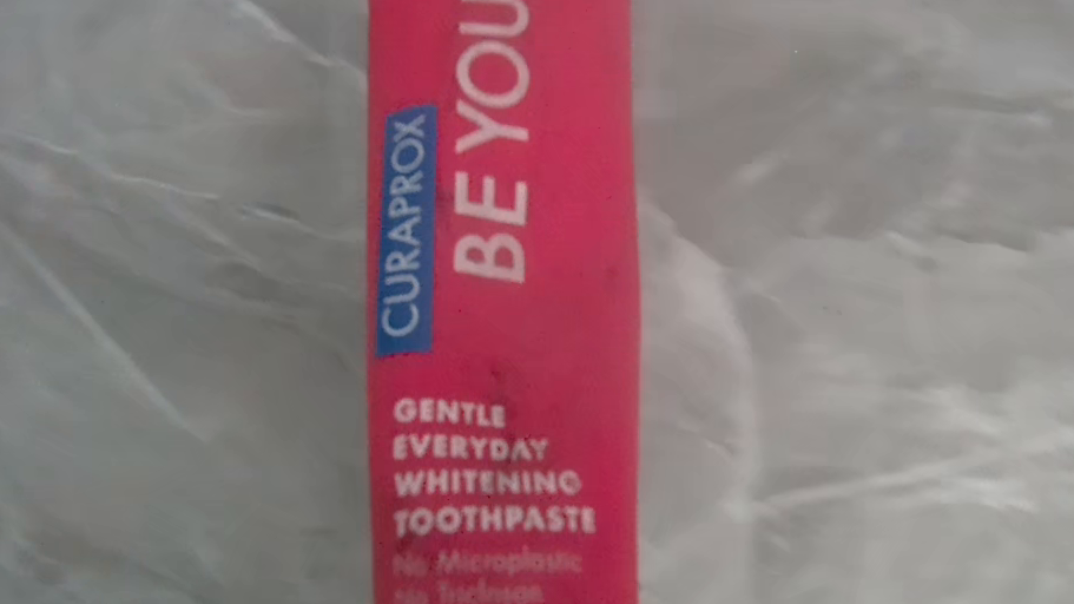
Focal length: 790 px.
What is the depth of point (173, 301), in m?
0.167
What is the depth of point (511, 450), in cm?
8.6
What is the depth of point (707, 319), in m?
0.160
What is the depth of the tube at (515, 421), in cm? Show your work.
Actual span: about 3.0 cm
Edges: (370, 422), (637, 421)
Span in pixels = sqrt((637 - 370)^2 + (422 - 421)^2) = 267 px
Depth = focal length * actual span / span in pixels = 790 * 3.0 / 267 = 8.9 cm
